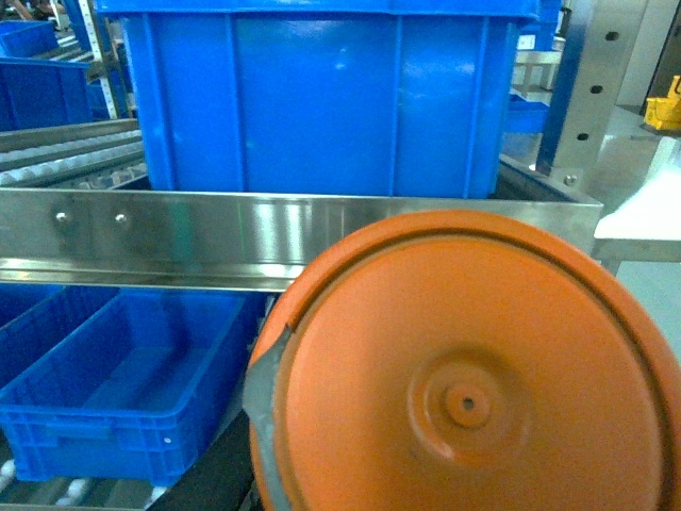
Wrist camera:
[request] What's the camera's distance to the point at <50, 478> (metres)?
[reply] about 0.749 metres
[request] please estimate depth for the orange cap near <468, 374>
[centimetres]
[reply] about 9.0 centimetres
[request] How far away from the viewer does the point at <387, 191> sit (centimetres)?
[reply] about 38.0 centimetres
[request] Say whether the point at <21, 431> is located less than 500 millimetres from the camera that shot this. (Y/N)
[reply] N
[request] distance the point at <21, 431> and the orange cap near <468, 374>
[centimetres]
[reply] about 86.5 centimetres
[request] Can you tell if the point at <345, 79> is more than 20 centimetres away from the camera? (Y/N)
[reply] Y
